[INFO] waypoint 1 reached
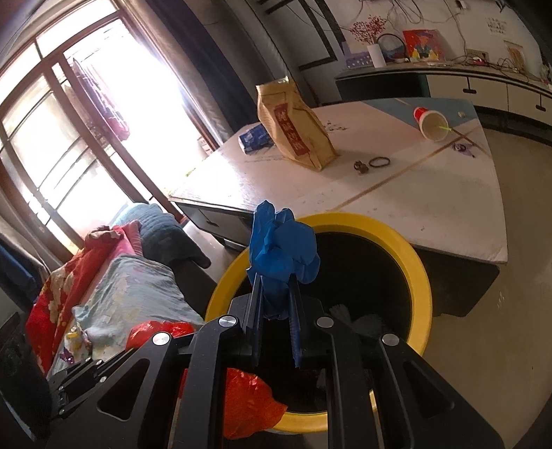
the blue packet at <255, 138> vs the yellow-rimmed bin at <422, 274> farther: blue packet
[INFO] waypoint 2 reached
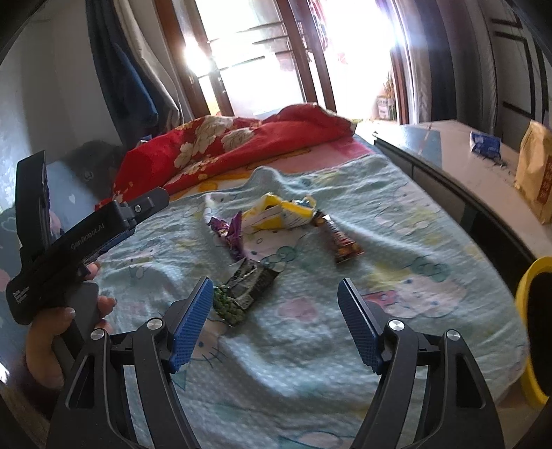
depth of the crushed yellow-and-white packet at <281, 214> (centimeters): 27.9
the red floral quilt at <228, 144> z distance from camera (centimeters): 58.3
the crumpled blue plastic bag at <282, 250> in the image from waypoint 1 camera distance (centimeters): 10.6
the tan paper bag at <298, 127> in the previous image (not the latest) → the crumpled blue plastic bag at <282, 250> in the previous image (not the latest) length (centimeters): 44.3
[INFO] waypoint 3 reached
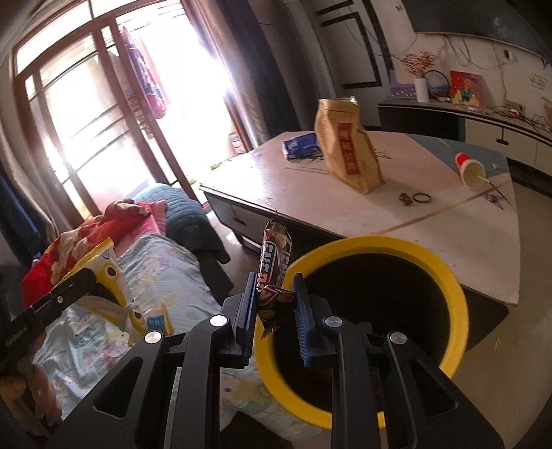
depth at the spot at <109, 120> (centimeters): 116.1
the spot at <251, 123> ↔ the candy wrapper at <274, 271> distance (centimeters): 179.8
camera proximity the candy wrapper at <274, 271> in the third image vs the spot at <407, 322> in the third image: candy wrapper at <274, 271> in the third image
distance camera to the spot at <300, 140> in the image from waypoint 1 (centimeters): 49.6
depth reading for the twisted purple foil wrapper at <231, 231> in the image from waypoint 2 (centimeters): 27.5
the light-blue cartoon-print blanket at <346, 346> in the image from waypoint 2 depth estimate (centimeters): 15.0
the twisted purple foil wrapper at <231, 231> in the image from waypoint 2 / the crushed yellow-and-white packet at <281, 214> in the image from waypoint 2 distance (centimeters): 6.8
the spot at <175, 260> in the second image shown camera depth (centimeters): 29.8
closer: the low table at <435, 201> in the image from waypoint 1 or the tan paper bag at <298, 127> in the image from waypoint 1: low table
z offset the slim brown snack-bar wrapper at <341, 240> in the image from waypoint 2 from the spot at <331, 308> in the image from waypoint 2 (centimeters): 4.0
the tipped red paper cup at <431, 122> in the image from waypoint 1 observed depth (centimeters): 37.3
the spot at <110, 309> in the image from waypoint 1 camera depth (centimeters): 30.3
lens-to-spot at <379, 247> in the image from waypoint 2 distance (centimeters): 21.2
